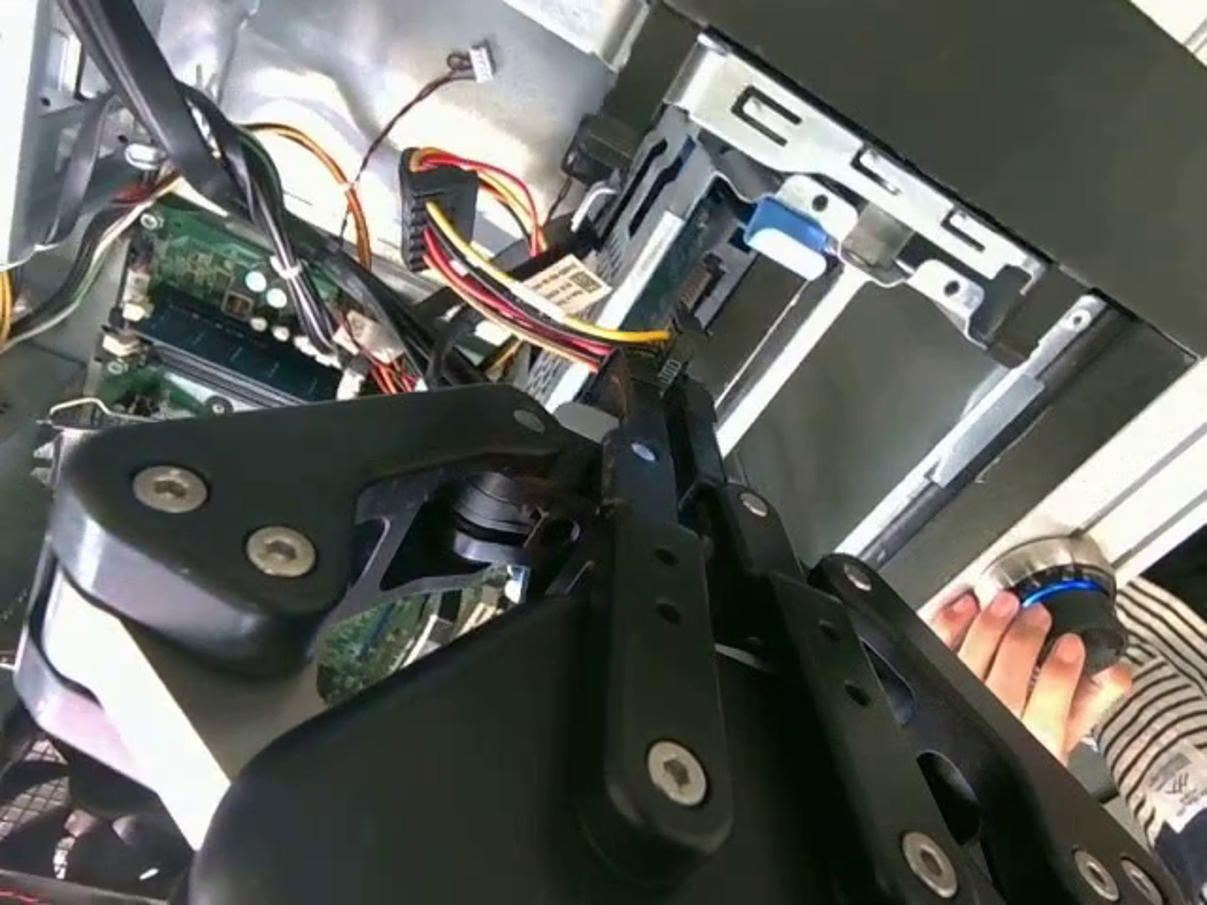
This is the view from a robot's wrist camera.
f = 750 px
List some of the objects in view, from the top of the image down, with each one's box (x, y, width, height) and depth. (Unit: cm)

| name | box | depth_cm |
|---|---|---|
| black cable | [58, 0, 176, 207] | 15.6 |
| small white connector | [470, 41, 28, 42] | 26.8 |
| black cable | [185, 87, 153, 267] | 21.9 |
| black cable | [41, 92, 76, 153] | 20.6 |
| multicolored wire bundle | [411, 149, 259, 221] | 15.6 |
| green circuit board | [141, 204, 197, 118] | 29.4 |
| black cable | [9, 206, 119, 135] | 29.6 |
| black cable | [287, 215, 198, 170] | 25.3 |
| small white connector | [121, 298, 32, 24] | 28.3 |
| black cable | [424, 305, 57, 83] | 26.9 |
| small white connector | [100, 330, 41, 28] | 29.4 |
| green circuit board | [94, 362, 112, 58] | 32.7 |
| green circuit board | [319, 596, 109, 109] | 41.7 |
| black computer fan | [0, 709, 192, 192] | 31.8 |

